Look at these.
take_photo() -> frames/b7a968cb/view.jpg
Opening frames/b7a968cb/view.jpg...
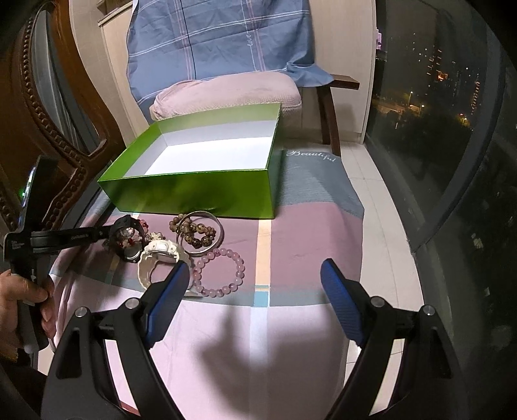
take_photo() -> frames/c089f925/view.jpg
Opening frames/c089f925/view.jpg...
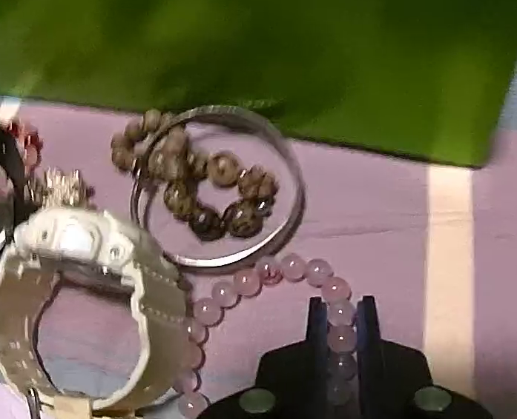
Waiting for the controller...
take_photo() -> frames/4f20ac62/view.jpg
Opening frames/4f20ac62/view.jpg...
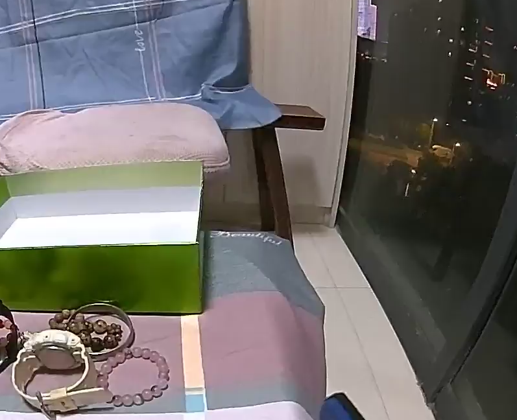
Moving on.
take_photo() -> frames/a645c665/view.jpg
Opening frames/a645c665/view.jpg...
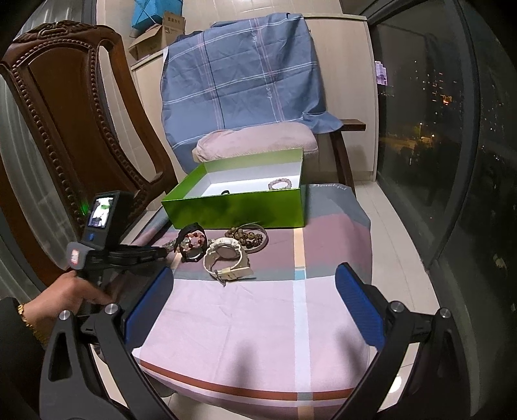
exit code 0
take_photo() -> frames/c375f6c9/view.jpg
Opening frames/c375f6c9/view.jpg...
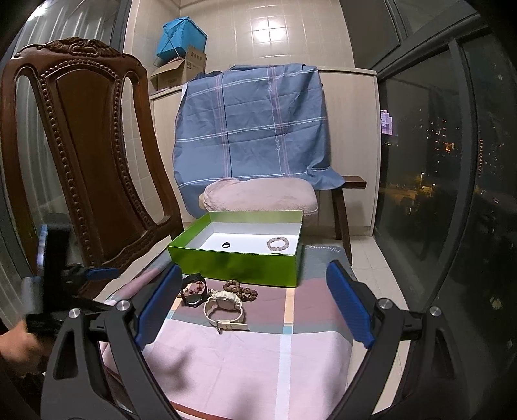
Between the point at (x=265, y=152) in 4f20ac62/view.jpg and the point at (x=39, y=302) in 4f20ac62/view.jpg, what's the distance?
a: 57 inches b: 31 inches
b: 31 inches
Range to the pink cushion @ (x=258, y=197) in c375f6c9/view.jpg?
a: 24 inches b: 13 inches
a: 24 inches
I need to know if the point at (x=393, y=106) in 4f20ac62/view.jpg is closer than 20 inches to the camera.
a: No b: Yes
a: No
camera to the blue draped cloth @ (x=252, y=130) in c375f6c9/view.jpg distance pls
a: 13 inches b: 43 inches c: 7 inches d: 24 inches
b: 43 inches
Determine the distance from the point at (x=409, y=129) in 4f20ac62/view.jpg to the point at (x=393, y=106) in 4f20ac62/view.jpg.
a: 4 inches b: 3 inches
a: 4 inches
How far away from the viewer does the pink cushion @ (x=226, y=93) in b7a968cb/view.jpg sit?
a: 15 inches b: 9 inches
a: 15 inches
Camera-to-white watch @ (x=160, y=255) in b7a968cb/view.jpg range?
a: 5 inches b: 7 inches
b: 7 inches
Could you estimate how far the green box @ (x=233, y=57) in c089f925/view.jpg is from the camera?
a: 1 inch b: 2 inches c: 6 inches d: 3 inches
c: 6 inches
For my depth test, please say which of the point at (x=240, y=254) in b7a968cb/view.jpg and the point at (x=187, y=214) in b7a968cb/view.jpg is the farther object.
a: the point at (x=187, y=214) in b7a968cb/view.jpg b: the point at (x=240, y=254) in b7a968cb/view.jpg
a: the point at (x=187, y=214) in b7a968cb/view.jpg
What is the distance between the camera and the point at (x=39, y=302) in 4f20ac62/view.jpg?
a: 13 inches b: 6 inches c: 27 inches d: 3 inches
a: 13 inches
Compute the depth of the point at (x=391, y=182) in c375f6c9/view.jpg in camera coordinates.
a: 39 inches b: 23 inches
a: 39 inches
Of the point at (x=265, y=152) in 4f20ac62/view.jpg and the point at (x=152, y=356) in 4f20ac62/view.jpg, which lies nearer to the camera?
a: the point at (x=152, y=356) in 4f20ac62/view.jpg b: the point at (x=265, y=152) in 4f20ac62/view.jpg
a: the point at (x=152, y=356) in 4f20ac62/view.jpg
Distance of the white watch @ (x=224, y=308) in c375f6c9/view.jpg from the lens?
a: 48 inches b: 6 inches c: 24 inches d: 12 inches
d: 12 inches
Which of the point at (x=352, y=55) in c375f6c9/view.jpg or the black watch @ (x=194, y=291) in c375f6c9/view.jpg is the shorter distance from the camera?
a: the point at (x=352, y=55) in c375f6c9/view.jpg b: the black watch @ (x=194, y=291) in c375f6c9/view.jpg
b: the black watch @ (x=194, y=291) in c375f6c9/view.jpg
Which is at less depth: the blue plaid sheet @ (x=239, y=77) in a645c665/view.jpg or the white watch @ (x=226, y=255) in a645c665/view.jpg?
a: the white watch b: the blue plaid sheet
a: the white watch
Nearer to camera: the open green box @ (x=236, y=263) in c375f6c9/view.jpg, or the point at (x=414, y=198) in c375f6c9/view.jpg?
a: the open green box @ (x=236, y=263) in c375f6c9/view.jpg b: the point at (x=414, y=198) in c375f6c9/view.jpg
a: the open green box @ (x=236, y=263) in c375f6c9/view.jpg
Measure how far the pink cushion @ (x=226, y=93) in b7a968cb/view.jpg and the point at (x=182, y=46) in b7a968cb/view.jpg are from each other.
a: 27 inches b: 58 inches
a: 27 inches
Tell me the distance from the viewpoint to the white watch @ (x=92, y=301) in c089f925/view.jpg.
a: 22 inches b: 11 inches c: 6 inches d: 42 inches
c: 6 inches
